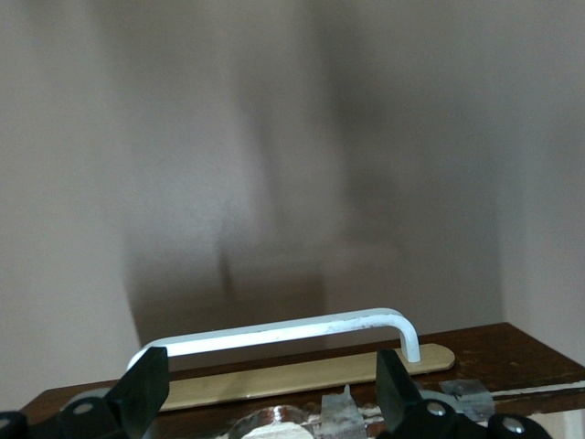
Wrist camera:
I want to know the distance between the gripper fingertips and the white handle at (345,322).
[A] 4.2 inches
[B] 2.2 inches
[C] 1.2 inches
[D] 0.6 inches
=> B
